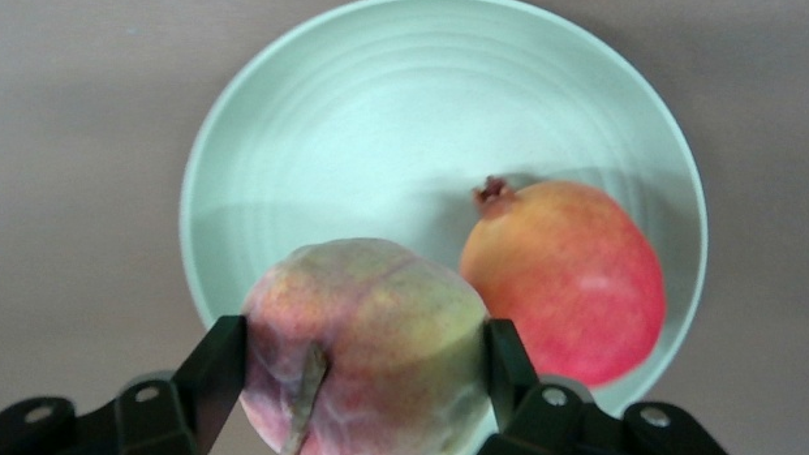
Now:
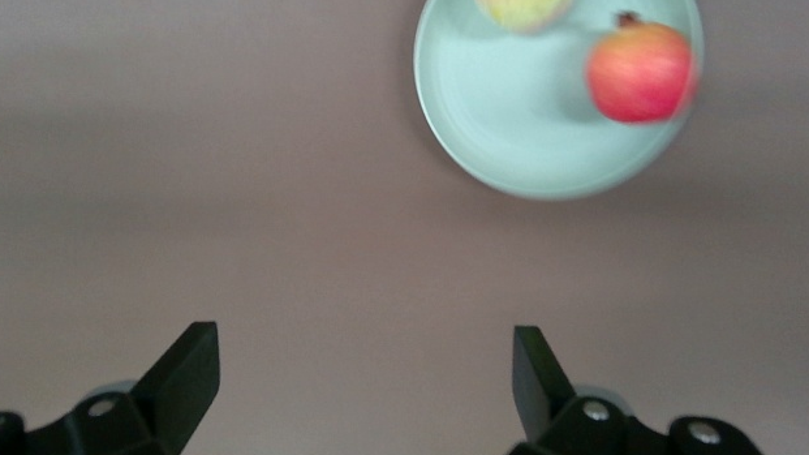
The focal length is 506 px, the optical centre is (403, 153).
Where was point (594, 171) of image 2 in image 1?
hidden
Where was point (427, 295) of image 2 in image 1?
out of view
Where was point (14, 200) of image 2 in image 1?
out of view
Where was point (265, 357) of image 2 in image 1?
out of view
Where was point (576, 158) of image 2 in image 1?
hidden
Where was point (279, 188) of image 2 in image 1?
hidden
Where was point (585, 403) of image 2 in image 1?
on the gripper
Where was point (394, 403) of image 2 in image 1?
out of view
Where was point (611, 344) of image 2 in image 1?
out of view
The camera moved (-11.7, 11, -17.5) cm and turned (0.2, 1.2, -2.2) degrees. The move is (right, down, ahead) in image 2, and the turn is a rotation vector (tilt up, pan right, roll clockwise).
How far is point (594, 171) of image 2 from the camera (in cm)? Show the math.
Match in image 1: hidden, so can't triangulate
Depth ≈ 43.1 cm
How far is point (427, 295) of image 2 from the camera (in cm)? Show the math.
Match in image 1: out of view, so can't triangulate
Depth ≈ 48.3 cm
